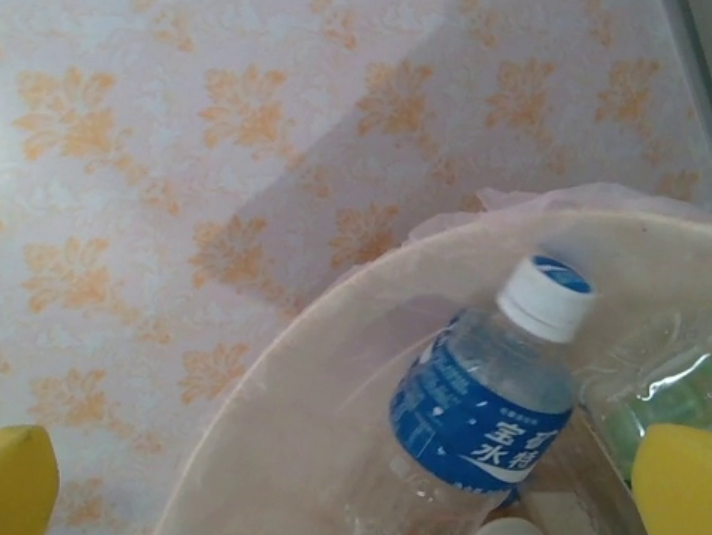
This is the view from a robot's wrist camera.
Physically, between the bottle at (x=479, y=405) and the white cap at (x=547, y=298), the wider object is the bottle.
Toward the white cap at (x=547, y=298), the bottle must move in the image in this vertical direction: up.
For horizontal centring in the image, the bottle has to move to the left.
